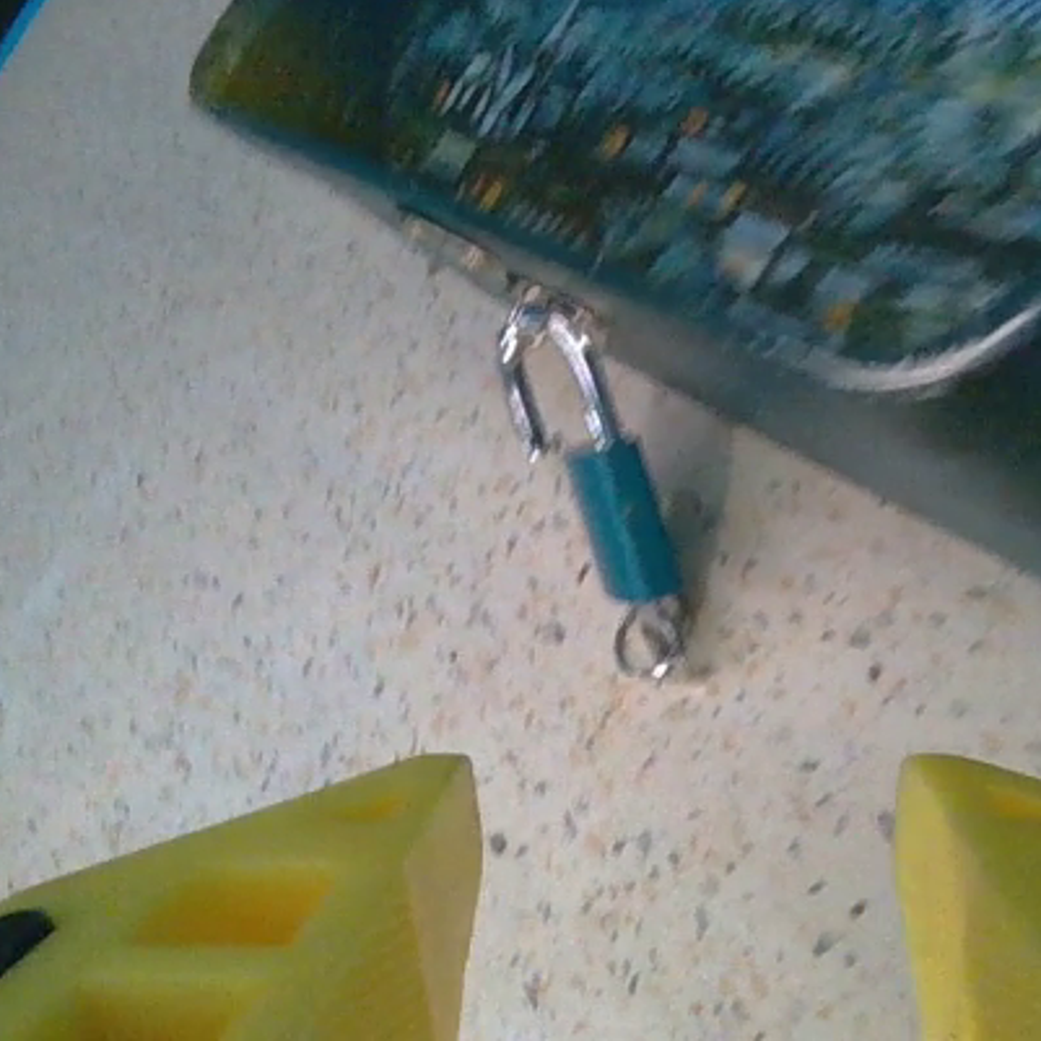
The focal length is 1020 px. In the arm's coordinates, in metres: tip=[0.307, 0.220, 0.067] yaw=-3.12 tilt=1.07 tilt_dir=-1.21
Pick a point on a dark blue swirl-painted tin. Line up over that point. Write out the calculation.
Dark blue swirl-painted tin: at (824, 29)
Going straight down, the gripper lands at: (909, 862)
Error right in the image ≈ 0.029 m, ignoring height (the point only appears left of the landing spot because of the viewpoint)
Error up in the image ≈ 0.064 m
Image right, in the arm's axes = (cos(yaw), sin(yaw)) = (cos(-3.12), sin(-3.12)) = (-1.000, -0.022)
Image up, in the arm's axes = (-sin(yaw), cos(yaw)) = (0.022, -1.000)
Move = error right × image right + error up × image up = 0.029 × (-1.000, -0.022) + 0.064 × (0.022, -1.000) = (-0.028, -0.065) m
Goal = tip + move = (0.307, 0.220) + (-0.028, -0.065) = (0.279, 0.155) m
Distance to move = √((-0.028)² + (-0.065)²) = 0.071 m
Lined up before the move (within 0.02 m)? 0.071 ≥ 0.02, so no
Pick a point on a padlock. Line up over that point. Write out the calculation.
Padlock: at (619, 525)
Going straight down, the gripper lands at: (909, 862)
Error right in the image ≈ -0.030 m
Error up in the image ≈ 0.047 m
Image right, in the arm's axes = (cos(yaw), sin(yaw)) = (cos(-3.12), sin(-3.12)) = (-1.000, -0.022)
Image up, in the arm's axes = (-sin(yaw), cos(yaw)) = (0.022, -1.000)
Move = error right × image right + error up × image up = -0.030 × (-1.000, -0.022) + 0.047 × (0.022, -1.000) = (0.031, -0.046) m
Goal = tip + move = (0.307, 0.220) + (0.031, -0.046) = (0.338, 0.174) m
Distance to move = √(0.031² + (-0.046)²) = 0.055 m
Lined up before the move (within 0.02 m)? 0.055 ≥ 0.02, so no
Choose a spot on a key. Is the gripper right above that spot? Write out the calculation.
Key: at (655, 642)
Going straight down, the gripper lands at: (909, 862)
Error right in the image ≈ -0.038 m
Error up in the image ≈ 0.036 m
Image right, in the arm's axes = (cos(yaw), sin(yaw)) = (cos(-3.12), sin(-3.12)) = (-1.000, -0.022)
Image up, in the arm's axes = (-sin(yaw), cos(yaw)) = (0.022, -1.000)
Move = error right × image right + error up × image up = -0.038 × (-1.000, -0.022) + 0.036 × (0.022, -1.000) = (0.039, -0.035) m
Goal = tip + move = (0.307, 0.220) + (0.039, -0.035) = (0.346, 0.185) m
Distance to move = √(0.039² + (-0.035)²) = 0.052 m
Lined up (within 0.02 m)? 0.052 ≥ 0.02, so no
